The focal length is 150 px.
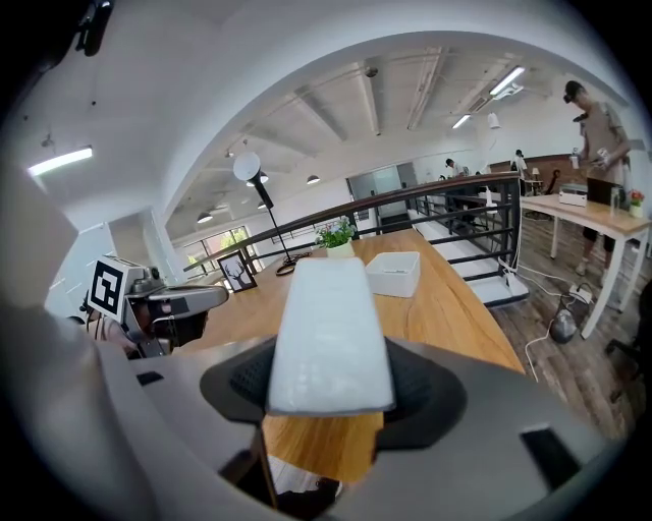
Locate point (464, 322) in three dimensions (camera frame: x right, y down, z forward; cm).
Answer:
(25.1, 11.4, 22.0)

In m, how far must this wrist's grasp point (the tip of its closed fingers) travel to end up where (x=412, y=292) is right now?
0.313

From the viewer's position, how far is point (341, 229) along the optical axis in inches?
25.98

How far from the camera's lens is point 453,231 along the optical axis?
216.4cm

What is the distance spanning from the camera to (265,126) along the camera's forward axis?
10.189 ft

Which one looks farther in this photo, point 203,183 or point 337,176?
point 337,176

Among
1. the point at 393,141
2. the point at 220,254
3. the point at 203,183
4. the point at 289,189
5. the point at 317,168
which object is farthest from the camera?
the point at 289,189

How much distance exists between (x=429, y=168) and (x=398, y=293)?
6534mm

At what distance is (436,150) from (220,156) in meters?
6.928

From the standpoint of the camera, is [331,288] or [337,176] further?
[337,176]

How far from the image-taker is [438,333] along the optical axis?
8.91 inches

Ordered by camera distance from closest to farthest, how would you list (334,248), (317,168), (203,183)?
(334,248) → (203,183) → (317,168)

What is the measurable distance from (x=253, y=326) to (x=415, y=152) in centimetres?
675.6

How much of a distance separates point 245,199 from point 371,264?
704.8 centimetres

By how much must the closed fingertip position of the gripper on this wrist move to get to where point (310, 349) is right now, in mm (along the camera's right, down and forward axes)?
(-2, -9, -37)

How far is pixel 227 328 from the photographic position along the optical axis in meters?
0.454

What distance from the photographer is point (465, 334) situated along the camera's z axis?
0.652 feet

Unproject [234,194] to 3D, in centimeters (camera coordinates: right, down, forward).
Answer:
(-382.7, -270.4, 543.6)

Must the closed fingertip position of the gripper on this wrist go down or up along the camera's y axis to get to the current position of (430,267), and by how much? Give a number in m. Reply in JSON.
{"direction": "up", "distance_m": 0.034}

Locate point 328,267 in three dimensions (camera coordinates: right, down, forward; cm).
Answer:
(0.0, 0.5, 11.2)

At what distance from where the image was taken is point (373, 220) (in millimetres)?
5225

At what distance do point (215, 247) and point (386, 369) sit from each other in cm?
683.5

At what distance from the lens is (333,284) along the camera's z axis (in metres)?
0.101

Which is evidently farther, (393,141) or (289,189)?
(289,189)

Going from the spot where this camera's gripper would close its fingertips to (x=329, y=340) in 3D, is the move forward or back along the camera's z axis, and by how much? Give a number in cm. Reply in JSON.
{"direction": "back", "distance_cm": 3.4}

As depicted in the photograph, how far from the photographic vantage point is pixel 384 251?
0.658m

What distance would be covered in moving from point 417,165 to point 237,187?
6.951 meters
